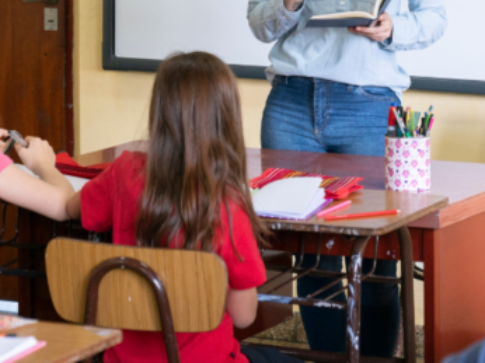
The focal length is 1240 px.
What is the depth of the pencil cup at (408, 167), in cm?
250.6
